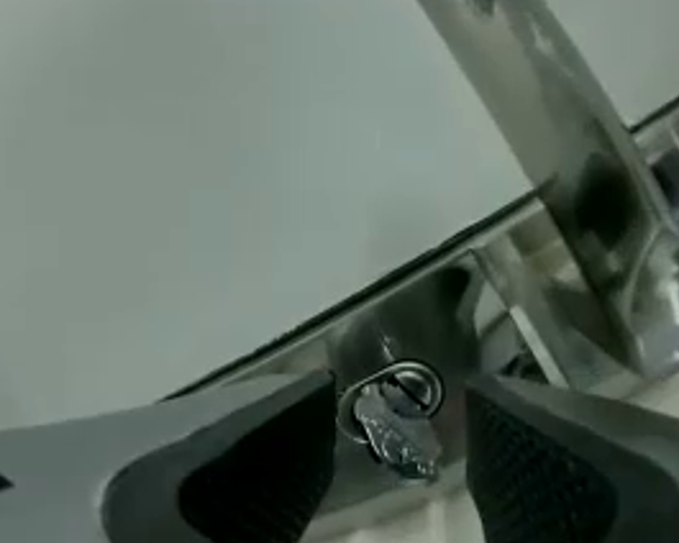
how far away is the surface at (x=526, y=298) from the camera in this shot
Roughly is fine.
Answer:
0.11 meters
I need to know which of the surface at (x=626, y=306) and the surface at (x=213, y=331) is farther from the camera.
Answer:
the surface at (x=213, y=331)
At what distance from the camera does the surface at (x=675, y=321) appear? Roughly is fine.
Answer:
0.06 meters
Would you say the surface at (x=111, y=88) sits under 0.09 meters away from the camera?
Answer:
no
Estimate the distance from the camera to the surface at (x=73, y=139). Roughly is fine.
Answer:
0.17 meters
